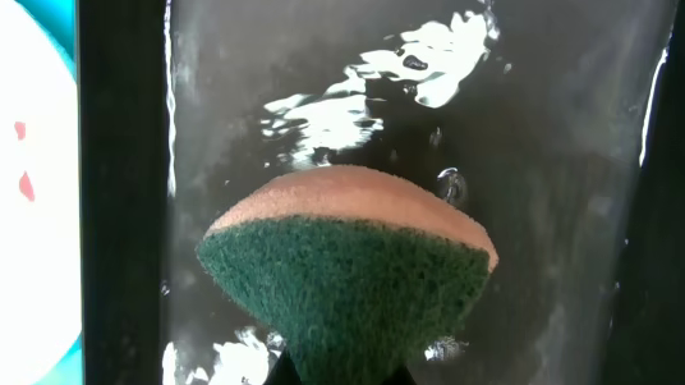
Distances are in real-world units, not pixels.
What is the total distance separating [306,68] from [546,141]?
0.090 meters

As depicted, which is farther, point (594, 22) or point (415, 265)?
point (594, 22)

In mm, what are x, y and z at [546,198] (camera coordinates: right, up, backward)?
(73, -2, -149)

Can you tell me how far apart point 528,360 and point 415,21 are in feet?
0.440

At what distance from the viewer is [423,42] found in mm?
144

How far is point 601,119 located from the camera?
0.142 m

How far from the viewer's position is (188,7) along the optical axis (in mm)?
151

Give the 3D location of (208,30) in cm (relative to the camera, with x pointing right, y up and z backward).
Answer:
(-5.0, 6.1, -15.2)

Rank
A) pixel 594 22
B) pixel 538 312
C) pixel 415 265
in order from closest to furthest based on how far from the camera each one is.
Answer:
1. pixel 415 265
2. pixel 594 22
3. pixel 538 312

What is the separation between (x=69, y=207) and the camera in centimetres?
17.1

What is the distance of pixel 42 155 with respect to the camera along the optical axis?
167 millimetres

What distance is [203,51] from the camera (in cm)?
15.4

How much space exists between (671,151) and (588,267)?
4.8cm

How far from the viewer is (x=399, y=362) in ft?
0.226

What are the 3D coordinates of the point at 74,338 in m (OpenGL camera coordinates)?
(-0.118, -0.064, -0.182)

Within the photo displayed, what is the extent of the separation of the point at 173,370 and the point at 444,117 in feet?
0.510

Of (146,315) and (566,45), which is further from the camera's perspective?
(146,315)

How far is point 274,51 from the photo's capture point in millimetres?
151

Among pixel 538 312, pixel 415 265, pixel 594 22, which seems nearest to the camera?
pixel 415 265

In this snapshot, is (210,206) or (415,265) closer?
(415,265)

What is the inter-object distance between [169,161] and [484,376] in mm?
151

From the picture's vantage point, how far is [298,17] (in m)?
0.148
